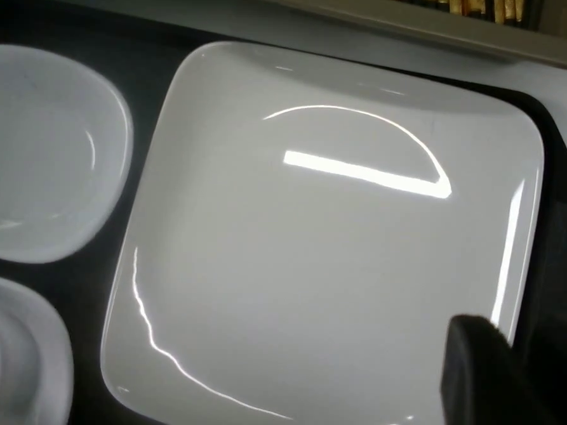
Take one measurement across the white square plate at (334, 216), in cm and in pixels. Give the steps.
Real size ~ 24.1 cm
Edges: (132, 217), (520, 298)
Apparent size = sqrt((520 - 132)**2 + (298 - 217)**2) = 396 px
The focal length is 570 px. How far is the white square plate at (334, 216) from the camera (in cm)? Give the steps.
Depth = focal length * real size / apparent size = 570 * 24.1 / 396 = 34.7 cm
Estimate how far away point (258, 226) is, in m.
0.359
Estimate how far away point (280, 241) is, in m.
0.358
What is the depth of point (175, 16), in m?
0.377
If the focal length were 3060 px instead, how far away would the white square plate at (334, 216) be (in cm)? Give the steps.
Depth = focal length * real size / apparent size = 3060 * 24.1 / 396 = 186.2 cm
